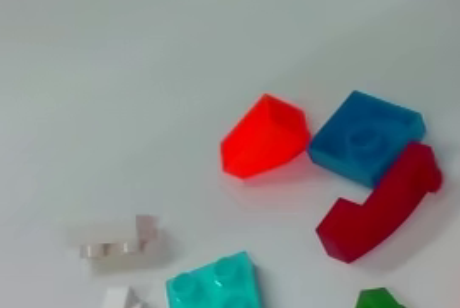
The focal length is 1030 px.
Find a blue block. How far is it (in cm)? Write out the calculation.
Location: (365, 133)
Opposite edges: (337, 173), (395, 106)
Size in pixels = sqrt((395 - 337)**2 + (173 - 106)**2) = 89 px
Physical size ~ 3.4 cm
Depth = focal length * physical size / size in pixels = 1030 * 3.4 / 89 = 39.3 cm
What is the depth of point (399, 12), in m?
0.44
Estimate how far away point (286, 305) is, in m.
0.36
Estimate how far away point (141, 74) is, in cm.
47.3
